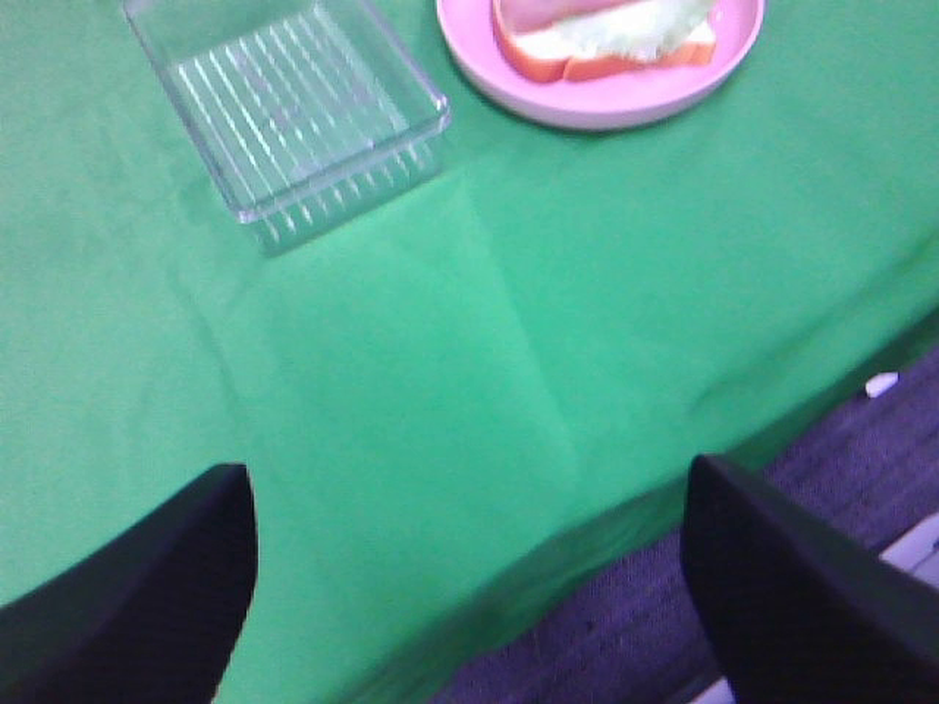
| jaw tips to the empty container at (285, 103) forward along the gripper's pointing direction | 39.7 cm. |
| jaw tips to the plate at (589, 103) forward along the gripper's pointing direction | 37.9 cm. |
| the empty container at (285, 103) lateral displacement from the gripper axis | Left: 11.3 cm. |
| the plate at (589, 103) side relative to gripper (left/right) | Right. |
